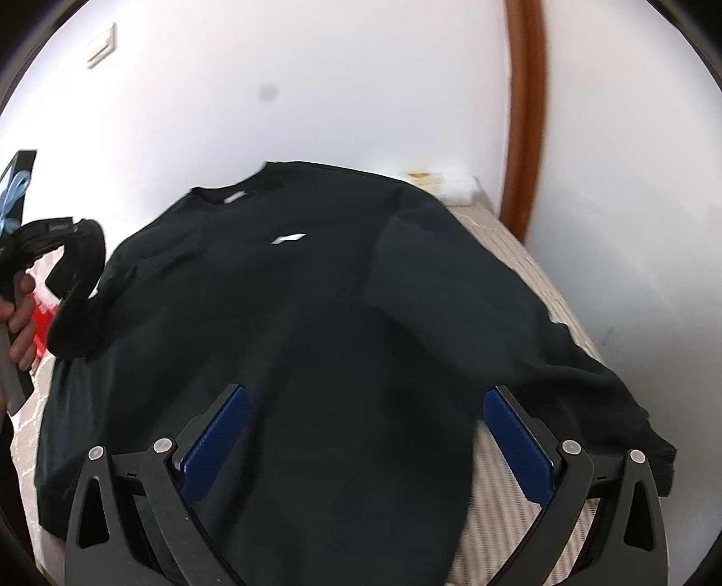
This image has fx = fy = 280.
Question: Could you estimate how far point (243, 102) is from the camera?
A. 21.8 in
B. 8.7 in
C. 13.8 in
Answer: C.

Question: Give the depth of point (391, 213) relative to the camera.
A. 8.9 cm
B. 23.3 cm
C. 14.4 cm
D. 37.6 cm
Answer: D.

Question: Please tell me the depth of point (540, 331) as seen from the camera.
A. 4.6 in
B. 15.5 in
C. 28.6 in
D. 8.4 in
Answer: D.

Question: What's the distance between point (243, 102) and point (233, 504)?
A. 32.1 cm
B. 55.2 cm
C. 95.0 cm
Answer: B.

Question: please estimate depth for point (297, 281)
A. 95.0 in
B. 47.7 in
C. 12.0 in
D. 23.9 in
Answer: C.

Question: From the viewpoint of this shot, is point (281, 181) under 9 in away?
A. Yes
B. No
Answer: B.

